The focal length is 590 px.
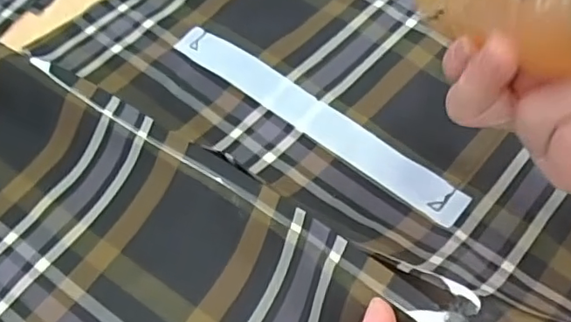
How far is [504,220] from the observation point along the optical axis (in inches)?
12.27

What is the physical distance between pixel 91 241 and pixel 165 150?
6.3 cm

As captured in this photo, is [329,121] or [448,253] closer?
[448,253]

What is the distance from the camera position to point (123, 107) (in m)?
0.338

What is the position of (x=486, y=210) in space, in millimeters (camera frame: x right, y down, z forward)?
(108, 27, 315)

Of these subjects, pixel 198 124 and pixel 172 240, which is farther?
pixel 198 124

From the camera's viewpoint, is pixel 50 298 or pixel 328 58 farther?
pixel 328 58

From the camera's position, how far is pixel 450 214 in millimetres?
315

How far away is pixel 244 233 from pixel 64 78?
14.9 cm

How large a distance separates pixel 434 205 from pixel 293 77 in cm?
11.8

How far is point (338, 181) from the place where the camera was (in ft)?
1.090

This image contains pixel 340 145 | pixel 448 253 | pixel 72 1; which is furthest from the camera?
pixel 72 1

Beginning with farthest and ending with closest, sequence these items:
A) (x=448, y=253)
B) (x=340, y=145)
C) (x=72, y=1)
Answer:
1. (x=72, y=1)
2. (x=340, y=145)
3. (x=448, y=253)

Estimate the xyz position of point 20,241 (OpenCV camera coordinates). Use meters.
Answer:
(-0.144, 0.044, 0.318)

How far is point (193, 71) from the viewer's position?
1.243ft

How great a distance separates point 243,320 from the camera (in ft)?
0.943

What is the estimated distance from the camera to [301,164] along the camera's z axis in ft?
1.112

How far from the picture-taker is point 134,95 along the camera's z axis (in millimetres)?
370

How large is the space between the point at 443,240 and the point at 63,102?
230 millimetres

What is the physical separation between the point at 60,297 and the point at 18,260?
0.033 m

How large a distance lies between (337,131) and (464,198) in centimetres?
8.1

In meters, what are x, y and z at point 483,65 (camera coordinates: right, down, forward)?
(0.079, -0.038, 0.234)

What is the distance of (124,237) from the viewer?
0.315 m
